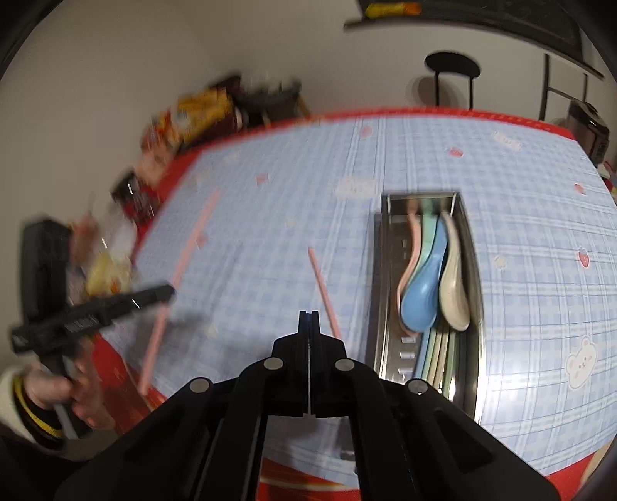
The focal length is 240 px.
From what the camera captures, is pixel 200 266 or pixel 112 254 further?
pixel 112 254

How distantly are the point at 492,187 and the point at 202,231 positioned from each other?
0.495m

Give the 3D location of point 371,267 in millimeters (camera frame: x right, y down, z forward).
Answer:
(73, 13, 264)

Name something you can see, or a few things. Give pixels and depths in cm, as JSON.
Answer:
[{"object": "tray", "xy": [390, 269], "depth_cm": 22.1}]

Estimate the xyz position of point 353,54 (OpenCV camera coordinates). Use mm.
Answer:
(221, -973, 818)

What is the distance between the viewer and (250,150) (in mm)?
527

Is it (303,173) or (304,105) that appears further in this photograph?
(304,105)

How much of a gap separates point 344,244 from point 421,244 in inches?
3.78

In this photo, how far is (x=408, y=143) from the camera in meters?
0.357

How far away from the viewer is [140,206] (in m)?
0.498

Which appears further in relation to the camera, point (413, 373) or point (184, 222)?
point (184, 222)

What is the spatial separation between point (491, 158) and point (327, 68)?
1030 millimetres

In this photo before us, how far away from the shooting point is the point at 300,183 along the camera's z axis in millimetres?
387

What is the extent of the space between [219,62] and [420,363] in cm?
154.6

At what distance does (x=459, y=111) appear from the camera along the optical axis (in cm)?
36.7

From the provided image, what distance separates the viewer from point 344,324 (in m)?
0.240

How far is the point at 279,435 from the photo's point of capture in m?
0.194

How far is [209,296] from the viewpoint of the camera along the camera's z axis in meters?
0.325
